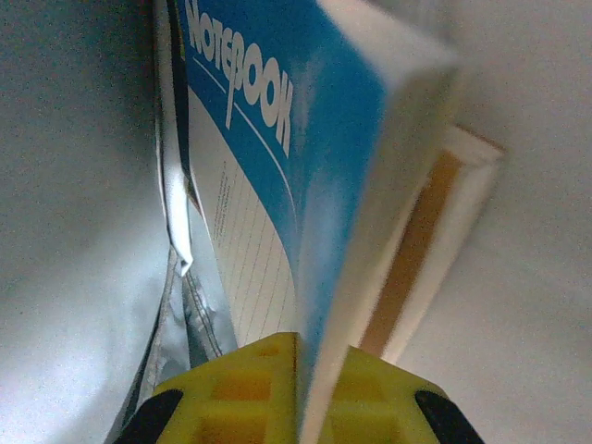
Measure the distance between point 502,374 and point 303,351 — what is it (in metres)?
0.09

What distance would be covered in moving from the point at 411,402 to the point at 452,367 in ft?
0.29

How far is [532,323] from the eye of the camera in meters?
0.11

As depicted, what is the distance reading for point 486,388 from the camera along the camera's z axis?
126 millimetres

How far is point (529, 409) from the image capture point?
114mm

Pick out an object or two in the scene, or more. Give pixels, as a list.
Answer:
- blue notebook [277,139]

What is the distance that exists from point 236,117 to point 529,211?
0.333ft

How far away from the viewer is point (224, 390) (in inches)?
2.80

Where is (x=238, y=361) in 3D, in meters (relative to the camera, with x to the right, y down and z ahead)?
(-0.012, 0.029, 0.075)

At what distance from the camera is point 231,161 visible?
150 mm

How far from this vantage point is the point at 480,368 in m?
0.13

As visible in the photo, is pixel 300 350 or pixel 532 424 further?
pixel 532 424

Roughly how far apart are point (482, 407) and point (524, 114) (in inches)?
3.96

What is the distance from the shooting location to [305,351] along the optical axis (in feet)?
0.24

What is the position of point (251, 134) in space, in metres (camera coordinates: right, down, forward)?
(-0.015, -0.031, 0.127)

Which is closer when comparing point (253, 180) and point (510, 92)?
point (510, 92)

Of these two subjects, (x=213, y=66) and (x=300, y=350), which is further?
(x=213, y=66)

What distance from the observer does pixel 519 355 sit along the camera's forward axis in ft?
0.37
